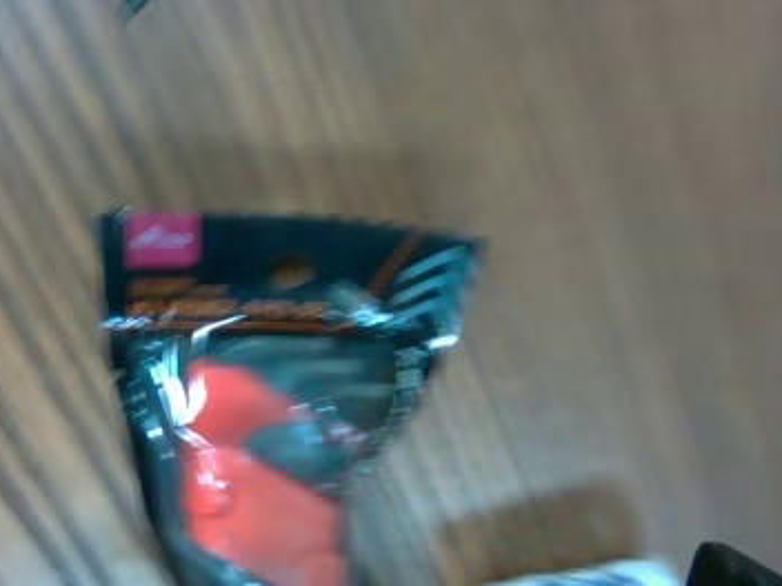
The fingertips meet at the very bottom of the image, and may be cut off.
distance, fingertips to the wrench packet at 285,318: 2.8 in.
